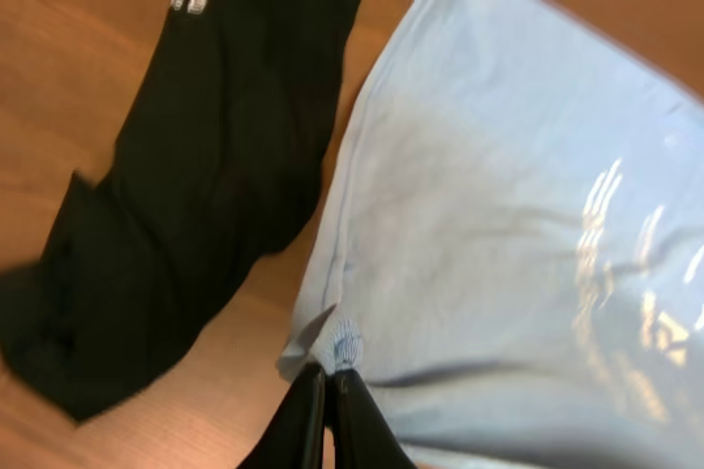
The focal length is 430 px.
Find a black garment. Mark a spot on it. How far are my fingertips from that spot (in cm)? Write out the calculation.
Where the fingertips would meet: pixel (328, 385), depth ≈ 9.5 cm
Black garment: pixel (202, 202), depth ≈ 36.6 cm
Ahead = object depth - fingertip depth = 36.6 - 9.5 = 27.1 cm
Right of the fingertips ≈ -11.1 cm
Down from the fingertips ≈ -6.2 cm
Total distance = sqrt(ahead^2 + right^2 + down^2) = sqrt(27.1^2 + (-11.1)^2 + (-6.2)^2) = 29.9 cm
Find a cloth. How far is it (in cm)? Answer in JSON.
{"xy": [527, 274], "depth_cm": 40.1}
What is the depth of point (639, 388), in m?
0.404
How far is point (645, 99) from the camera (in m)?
0.428
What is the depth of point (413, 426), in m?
0.389
